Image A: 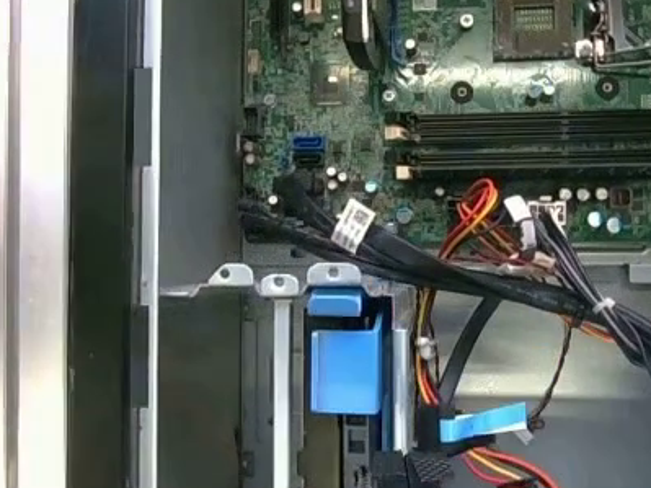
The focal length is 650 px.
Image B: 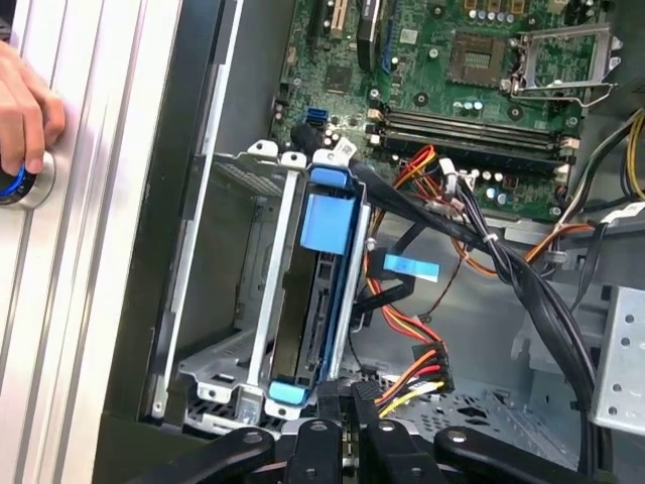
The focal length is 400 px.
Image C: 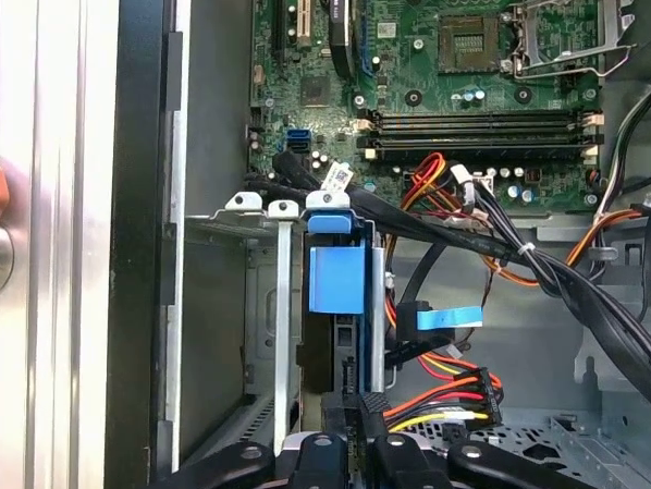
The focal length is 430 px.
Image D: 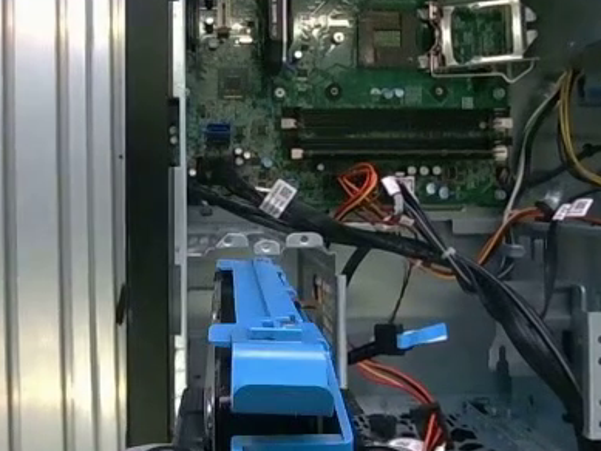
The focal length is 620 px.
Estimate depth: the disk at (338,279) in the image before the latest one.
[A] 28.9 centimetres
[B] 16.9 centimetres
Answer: [B]
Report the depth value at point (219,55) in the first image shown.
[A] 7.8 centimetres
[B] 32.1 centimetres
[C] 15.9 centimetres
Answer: [B]
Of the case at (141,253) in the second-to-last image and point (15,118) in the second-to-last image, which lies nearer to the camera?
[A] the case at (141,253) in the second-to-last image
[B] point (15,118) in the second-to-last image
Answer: [A]
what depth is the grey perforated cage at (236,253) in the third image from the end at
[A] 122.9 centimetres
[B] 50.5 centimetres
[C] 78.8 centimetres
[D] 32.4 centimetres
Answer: [D]
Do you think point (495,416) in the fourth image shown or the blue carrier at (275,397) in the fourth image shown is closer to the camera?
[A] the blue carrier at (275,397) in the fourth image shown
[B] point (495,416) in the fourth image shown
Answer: [A]
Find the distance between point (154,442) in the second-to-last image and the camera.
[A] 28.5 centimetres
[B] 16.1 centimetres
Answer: [B]
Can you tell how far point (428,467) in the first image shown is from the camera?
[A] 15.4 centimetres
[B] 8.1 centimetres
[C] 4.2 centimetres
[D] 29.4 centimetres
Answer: [A]
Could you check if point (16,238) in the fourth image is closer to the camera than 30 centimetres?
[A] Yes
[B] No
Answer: [B]
